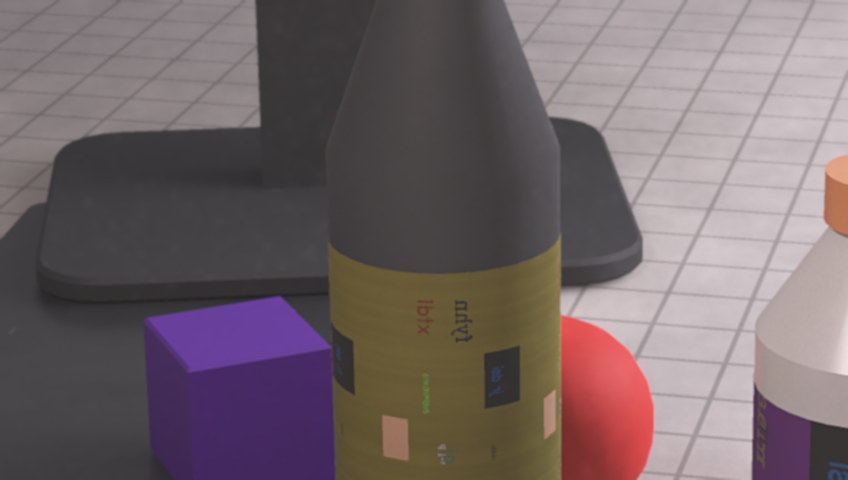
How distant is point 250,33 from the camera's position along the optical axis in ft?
4.393

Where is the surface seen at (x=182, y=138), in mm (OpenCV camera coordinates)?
(-97, -41, 1155)

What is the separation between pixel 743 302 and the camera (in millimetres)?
1008

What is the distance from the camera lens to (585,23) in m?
1.344

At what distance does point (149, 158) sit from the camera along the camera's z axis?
44.58 inches

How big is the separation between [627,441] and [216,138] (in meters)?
0.382

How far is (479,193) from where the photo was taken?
0.707 m

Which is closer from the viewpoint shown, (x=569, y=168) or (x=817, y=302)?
(x=817, y=302)

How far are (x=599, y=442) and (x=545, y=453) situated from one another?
0.065 m

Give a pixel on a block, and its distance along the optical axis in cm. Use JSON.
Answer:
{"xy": [240, 394], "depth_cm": 84.9}

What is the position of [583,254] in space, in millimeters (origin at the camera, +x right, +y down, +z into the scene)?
(57, 5, 1022)

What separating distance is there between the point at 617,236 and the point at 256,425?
22.8 centimetres

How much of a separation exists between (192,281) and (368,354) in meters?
0.290

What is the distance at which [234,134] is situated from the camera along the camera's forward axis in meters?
1.159

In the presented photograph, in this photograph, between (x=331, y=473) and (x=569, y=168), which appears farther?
(x=569, y=168)

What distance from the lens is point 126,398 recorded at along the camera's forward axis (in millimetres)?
934

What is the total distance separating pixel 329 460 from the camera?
86.7 cm

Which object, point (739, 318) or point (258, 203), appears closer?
point (739, 318)
